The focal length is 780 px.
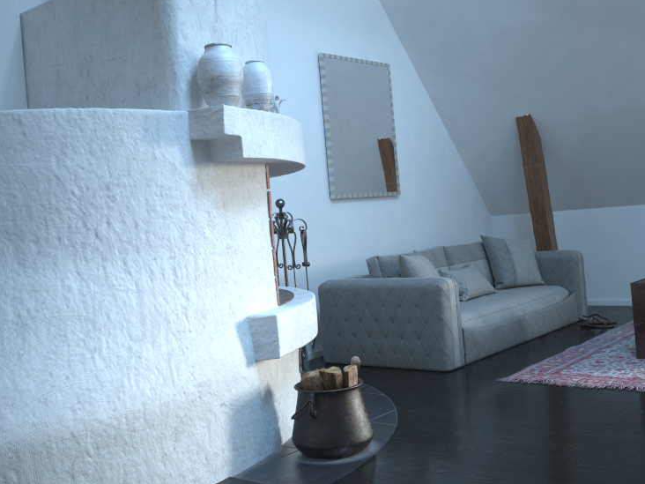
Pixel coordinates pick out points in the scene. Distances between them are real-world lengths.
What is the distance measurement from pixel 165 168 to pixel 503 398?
2.30 metres

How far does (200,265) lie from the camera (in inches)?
134

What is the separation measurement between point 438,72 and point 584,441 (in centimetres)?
454

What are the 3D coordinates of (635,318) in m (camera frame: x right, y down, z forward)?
(2.02, 0.49, 5.10)

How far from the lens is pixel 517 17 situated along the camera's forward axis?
6509 mm

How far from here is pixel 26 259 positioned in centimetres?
298

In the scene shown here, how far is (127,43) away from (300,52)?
8.98ft

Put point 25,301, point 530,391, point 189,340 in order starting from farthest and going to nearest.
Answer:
point 530,391 → point 189,340 → point 25,301

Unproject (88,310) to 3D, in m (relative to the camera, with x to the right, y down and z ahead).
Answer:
(-0.90, 0.26, 3.01)

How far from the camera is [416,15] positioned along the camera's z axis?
22.8 feet

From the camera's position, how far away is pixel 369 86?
6.76 metres

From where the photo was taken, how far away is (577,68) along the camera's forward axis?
6615mm

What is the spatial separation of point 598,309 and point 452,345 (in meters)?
2.88

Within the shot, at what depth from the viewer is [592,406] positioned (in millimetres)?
4042

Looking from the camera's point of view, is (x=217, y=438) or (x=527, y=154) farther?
(x=527, y=154)

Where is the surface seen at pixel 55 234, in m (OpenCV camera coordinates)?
(-1.04, -0.03, 3.03)

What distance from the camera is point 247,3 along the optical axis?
3.89 meters

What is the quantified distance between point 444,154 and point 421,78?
0.79 m

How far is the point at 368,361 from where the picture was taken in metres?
5.56

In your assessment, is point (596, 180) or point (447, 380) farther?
point (596, 180)

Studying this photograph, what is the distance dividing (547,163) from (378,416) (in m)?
4.16

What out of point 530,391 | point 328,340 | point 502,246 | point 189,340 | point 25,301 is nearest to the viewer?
point 25,301

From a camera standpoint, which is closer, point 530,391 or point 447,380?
point 530,391
